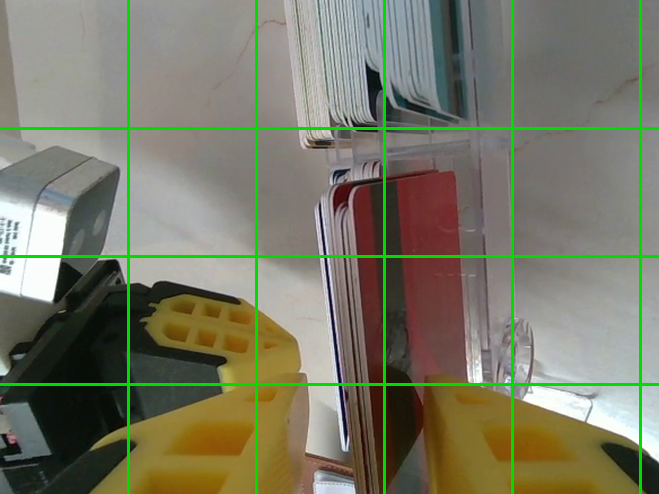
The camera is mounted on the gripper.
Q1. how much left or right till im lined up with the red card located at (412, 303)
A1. right 0.4 inches

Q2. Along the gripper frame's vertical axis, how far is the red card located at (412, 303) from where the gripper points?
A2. up 0.8 inches

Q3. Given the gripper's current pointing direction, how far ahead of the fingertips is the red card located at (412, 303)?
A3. 0.2 inches

